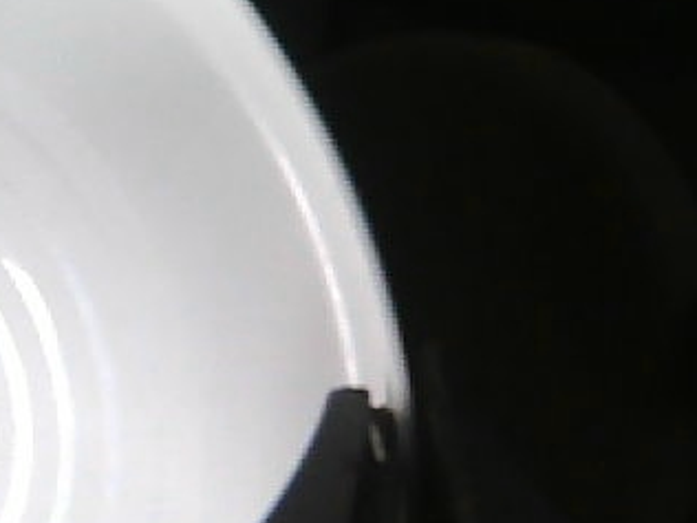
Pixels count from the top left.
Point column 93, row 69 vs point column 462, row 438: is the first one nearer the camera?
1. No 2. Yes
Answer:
1
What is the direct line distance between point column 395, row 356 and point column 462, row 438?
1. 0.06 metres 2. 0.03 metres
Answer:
2
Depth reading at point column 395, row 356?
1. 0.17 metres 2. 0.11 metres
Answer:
2
